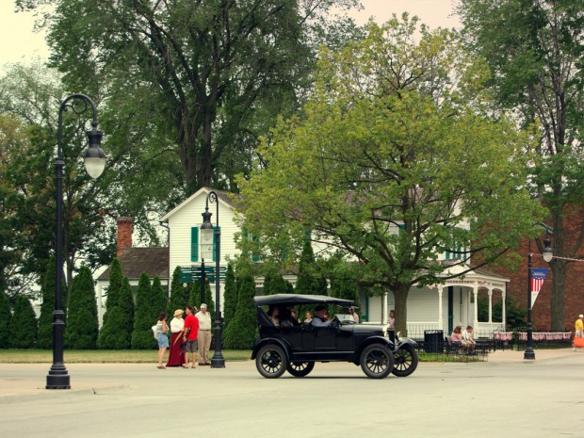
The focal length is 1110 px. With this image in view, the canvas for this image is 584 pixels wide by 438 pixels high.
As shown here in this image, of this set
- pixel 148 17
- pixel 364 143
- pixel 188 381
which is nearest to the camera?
pixel 188 381

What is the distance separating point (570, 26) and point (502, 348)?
17267 mm

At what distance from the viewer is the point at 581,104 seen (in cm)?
5772

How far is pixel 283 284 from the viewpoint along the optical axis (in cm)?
5053

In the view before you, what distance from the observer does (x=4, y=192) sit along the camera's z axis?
66.0 m

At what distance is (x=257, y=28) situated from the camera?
56062 millimetres

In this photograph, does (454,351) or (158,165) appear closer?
(454,351)

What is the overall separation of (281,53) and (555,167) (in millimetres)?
14510

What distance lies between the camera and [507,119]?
43.4 m

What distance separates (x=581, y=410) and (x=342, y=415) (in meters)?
3.81

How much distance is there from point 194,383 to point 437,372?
802 cm

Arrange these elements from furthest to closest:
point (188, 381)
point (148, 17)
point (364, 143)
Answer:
point (148, 17) > point (364, 143) > point (188, 381)

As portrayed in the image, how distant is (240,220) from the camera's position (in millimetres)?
44156

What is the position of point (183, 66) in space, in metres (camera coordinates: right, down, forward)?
(-5.61, -7.86, 57.12)

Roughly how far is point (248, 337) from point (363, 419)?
116 feet

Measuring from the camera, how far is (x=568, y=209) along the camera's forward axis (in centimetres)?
6241

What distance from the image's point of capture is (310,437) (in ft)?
43.2

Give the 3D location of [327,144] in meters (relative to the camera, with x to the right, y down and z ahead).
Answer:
(1.28, -2.70, 40.19)

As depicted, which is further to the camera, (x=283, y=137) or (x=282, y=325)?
(x=283, y=137)

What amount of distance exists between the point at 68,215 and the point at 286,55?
18479 millimetres

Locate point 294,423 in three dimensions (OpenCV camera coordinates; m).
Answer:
(0.03, 2.74, 14.85)

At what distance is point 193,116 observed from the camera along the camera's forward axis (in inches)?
2261

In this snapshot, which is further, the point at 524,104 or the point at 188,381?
the point at 524,104
